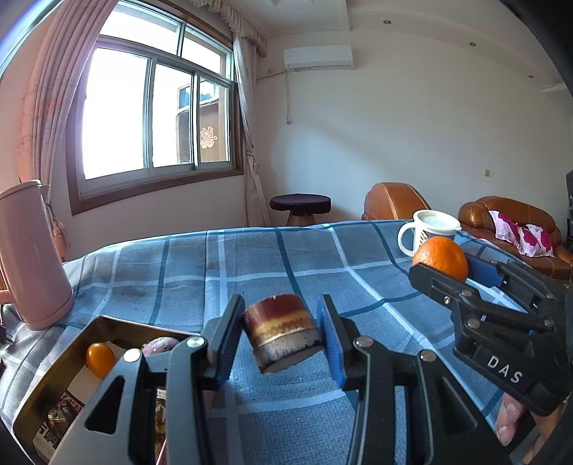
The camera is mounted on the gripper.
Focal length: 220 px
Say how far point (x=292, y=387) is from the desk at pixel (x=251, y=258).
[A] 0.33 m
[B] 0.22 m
[B] 0.22 m

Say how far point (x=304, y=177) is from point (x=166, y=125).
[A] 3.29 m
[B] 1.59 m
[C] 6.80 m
[B] 1.59 m

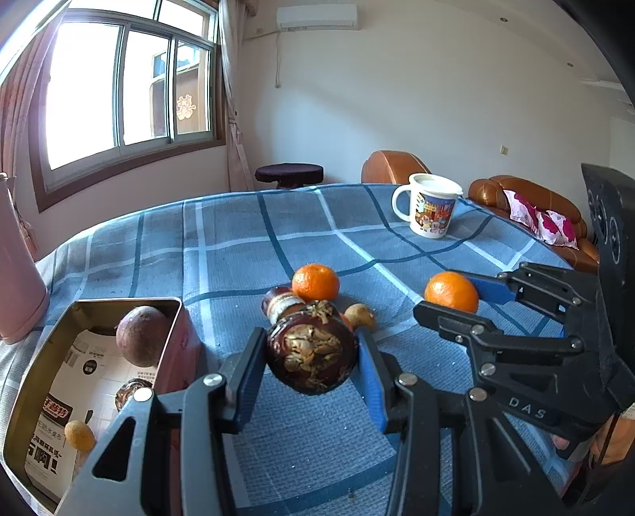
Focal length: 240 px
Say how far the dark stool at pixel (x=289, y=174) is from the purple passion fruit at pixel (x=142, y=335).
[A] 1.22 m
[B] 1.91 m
[B] 1.91 m

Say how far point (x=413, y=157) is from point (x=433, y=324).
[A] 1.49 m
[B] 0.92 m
[A] 1.49 m

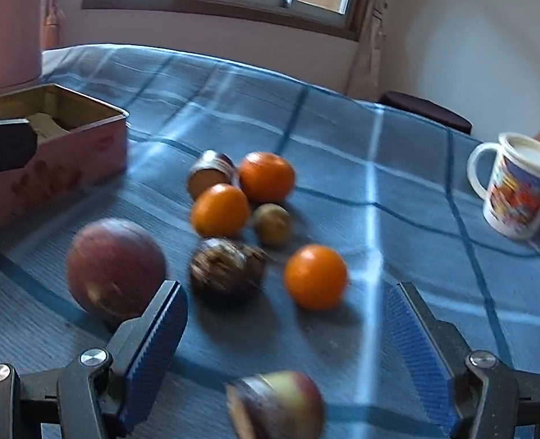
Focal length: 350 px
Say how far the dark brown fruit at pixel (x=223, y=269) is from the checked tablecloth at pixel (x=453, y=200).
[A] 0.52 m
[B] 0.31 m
[B] 0.31 m

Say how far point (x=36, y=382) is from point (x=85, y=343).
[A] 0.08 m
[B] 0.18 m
[A] 0.08 m

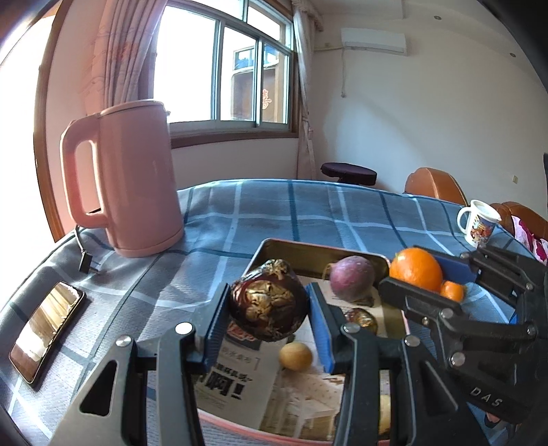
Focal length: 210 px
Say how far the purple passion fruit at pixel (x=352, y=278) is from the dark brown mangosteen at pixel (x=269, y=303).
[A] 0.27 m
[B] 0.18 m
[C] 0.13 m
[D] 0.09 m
[C] 0.13 m

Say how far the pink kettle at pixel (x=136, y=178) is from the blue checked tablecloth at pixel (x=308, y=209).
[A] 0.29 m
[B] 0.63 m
[A] 0.29 m

